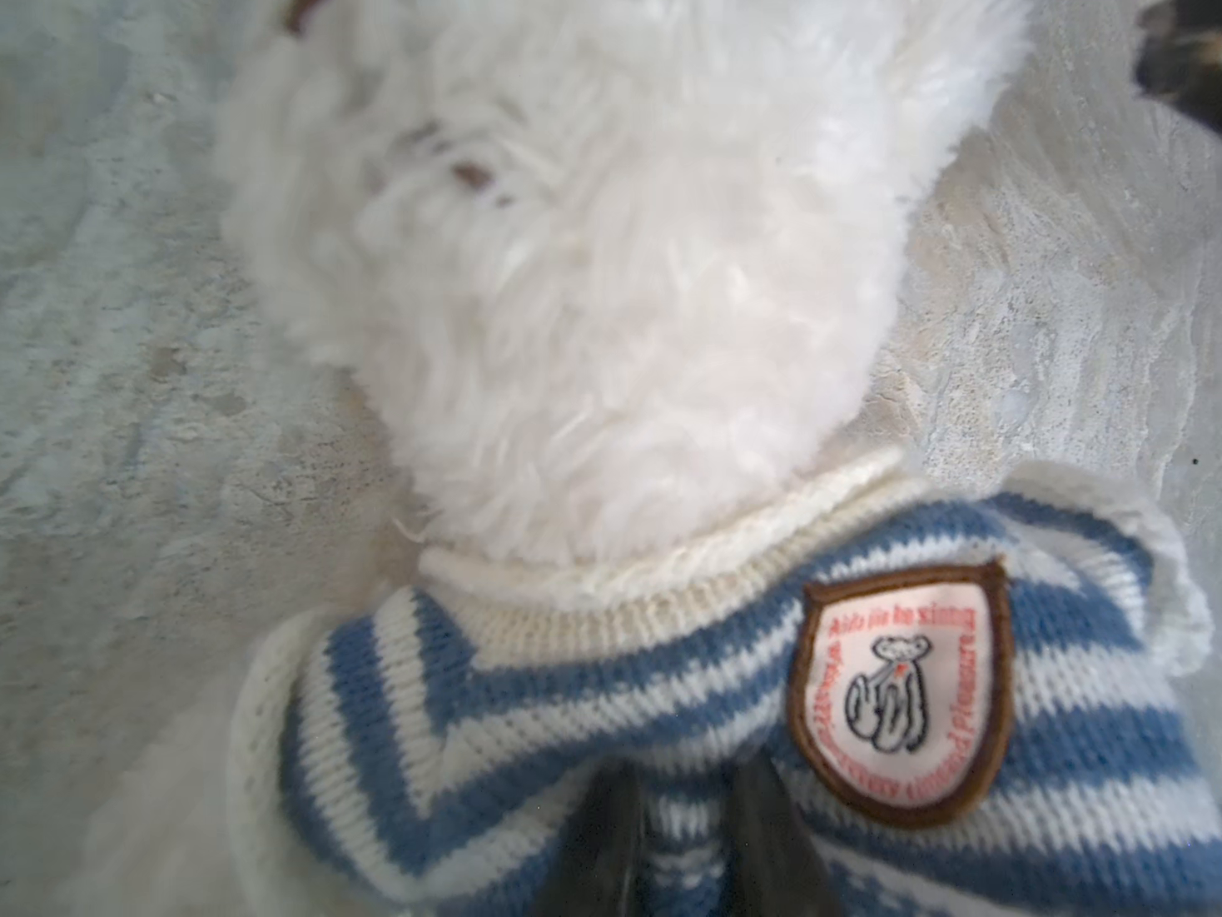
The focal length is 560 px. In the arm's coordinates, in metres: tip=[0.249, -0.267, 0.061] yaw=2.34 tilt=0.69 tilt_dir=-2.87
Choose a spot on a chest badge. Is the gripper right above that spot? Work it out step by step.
Chest badge: pixel (901, 703)
Spot straight below the gripper: (676, 773)
Error right in the picture ~ 0.024 m
Error up in the picture ~ 0.015 m
Picture right, in the arm's axes = (cos(yaw), sin(yaw)) = (cos(2.34), sin(2.34)) = (-0.696, 0.718)
Picture up, in the arm's axes = (-sin(yaw), cos(yaw)) = (-0.718, -0.696)
Move = error right * picture right + error up * picture up = 0.024 * (-0.696, 0.718) + 0.015 * (-0.718, -0.696) = (-0.027, 0.007) m
Target = tip + move = (0.249, -0.267) + (-0.027, 0.007) = (0.222, -0.260) m
Length of the move = sqrt((-0.027)**2 + 0.007**2) = 0.028 m
Lined up (within 0.02 m)? 0.028 >= 0.02, so no
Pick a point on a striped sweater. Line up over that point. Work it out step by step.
Striped sweater: pixel (429, 724)
Spot straight below the gripper: (676, 773)
Error right in the picture ~ -0.038 m
Error up in the picture ~ 0.011 m
Picture right, in the arm's axes = (cos(yaw), sin(yaw)) = (cos(2.34), sin(2.34)) = (-0.696, 0.718)
Picture up, in the arm's axes = (-sin(yaw), cos(yaw)) = (-0.718, -0.696)
Move = error right * picture right + error up * picture up = -0.038 * (-0.696, 0.718) + 0.011 * (-0.718, -0.696) = (0.019, -0.035) m
Target = tip + move = (0.249, -0.267) + (0.019, -0.035) = (0.268, -0.302) m
Length of the move = sqrt(0.019**2 + (-0.035)**2) = 0.040 m
Already lined up (within 0.02 m)? 0.040 >= 0.02, so no
